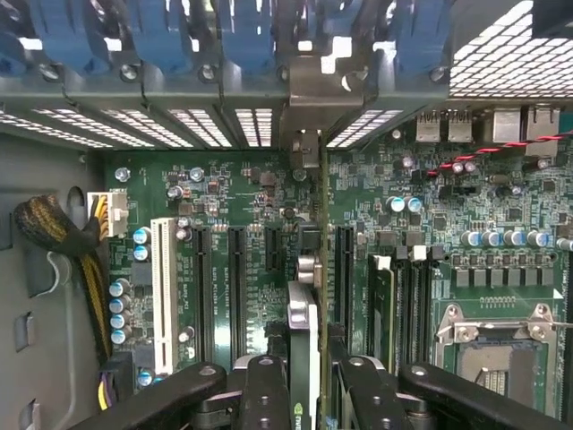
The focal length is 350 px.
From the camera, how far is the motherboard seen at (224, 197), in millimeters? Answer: 201 mm
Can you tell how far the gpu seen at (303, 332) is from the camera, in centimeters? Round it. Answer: 13 cm
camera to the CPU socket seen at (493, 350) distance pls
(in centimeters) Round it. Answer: 21 cm
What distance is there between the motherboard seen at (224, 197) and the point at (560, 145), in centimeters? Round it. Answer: 20 cm
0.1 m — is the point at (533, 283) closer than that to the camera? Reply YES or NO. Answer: NO
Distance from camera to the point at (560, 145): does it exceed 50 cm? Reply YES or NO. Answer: NO
